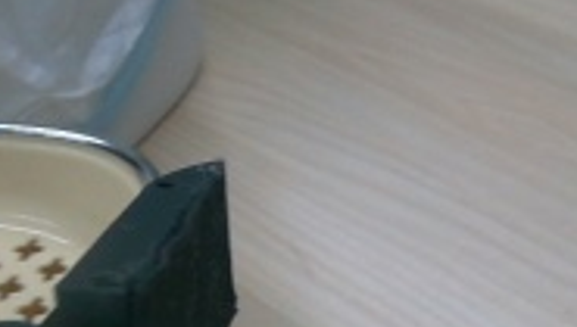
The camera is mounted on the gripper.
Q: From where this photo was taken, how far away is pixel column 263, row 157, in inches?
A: Its depth is about 13.9 in.
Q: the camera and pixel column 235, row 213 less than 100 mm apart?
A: no
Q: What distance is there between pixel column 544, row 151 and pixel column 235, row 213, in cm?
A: About 15.7 cm apart.
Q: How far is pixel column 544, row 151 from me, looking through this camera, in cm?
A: Around 33.1 cm.
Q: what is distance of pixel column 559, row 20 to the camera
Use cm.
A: Pixel column 559, row 20 sits about 40.9 cm away.
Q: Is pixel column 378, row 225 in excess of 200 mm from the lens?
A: yes
